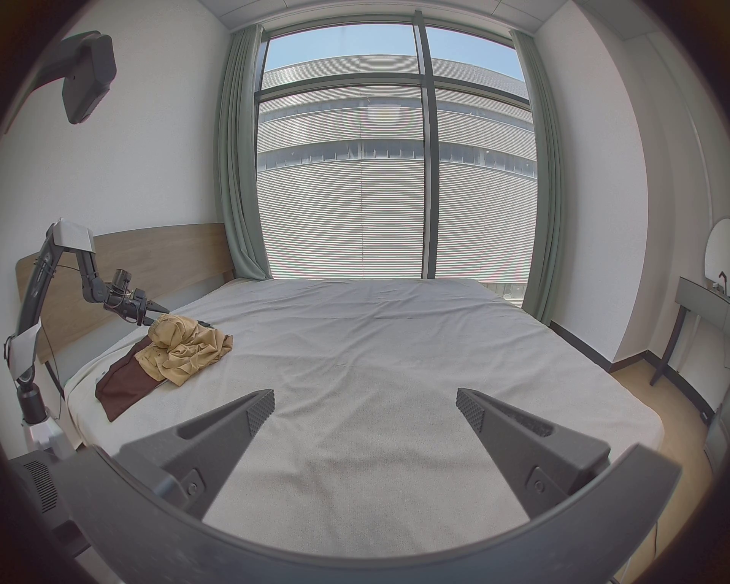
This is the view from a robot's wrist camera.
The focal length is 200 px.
The range from the camera to the spot at pixel <465, 154> is 1.2 meters.
The range from the camera to the spot at pixel <377, 258> is 1.6 meters.
The range from the camera to the spot at pixel <494, 206> is 1.3 meters.
The range from the camera to the spot at pixel <290, 438> is 0.3 meters.
The range from the camera to the spot at pixel <238, 184> is 1.2 meters.
The range from the camera to the spot at pixel <454, 345> is 0.6 meters.
